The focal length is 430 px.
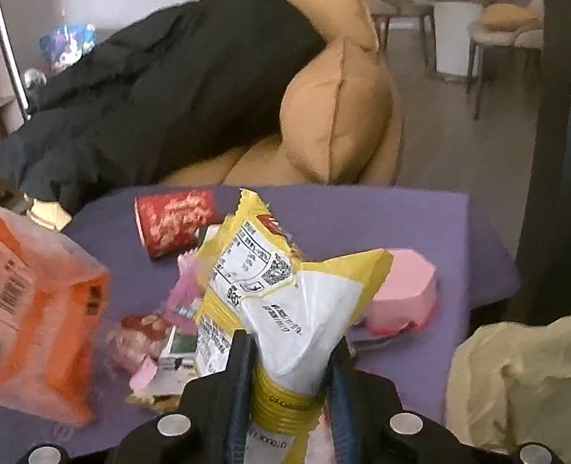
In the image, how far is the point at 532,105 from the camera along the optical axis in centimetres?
209.8

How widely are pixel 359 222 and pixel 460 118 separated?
1.936 meters

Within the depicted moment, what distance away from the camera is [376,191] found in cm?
47.7

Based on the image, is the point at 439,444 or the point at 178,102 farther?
the point at 178,102

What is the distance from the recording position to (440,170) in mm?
1688

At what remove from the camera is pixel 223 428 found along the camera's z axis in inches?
3.02

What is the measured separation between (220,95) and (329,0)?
0.443m

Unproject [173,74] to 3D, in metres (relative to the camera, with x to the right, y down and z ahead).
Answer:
(-0.201, -0.285, 0.718)

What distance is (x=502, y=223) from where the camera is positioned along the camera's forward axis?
133.0cm

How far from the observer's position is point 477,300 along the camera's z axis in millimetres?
474

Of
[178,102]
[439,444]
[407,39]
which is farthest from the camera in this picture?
[407,39]

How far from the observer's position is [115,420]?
275mm

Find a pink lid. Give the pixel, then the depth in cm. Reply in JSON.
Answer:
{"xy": [403, 297], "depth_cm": 28.9}

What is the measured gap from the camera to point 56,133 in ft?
2.260

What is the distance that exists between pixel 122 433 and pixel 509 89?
2803 mm

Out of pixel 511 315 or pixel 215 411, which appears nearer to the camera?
pixel 215 411

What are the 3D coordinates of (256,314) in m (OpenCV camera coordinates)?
(-0.008, 0.022, 0.111)

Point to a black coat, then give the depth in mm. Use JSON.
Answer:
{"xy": [175, 84], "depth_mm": 696}
